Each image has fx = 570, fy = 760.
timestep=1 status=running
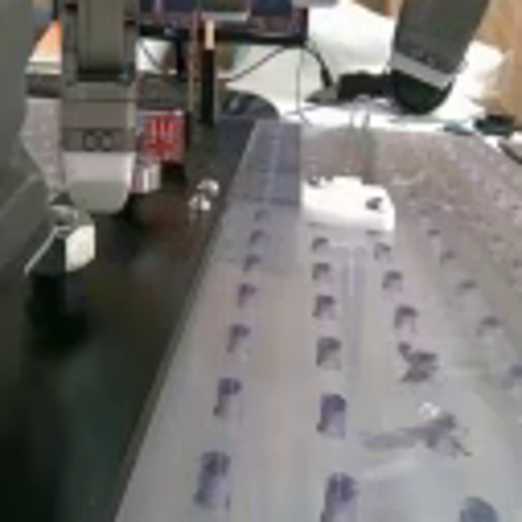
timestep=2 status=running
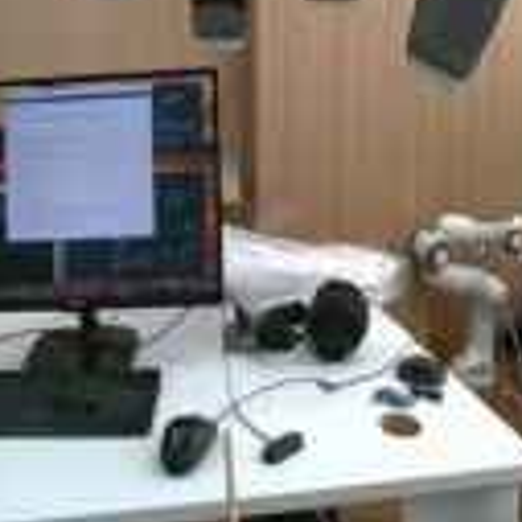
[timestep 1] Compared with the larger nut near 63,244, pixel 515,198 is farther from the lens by 171 millimetres.
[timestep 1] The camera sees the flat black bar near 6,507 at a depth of 87 millimetres.
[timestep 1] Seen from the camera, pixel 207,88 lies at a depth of 374 millimetres.
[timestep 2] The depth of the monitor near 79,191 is 976 millimetres.
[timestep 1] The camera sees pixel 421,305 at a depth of 182 millimetres.
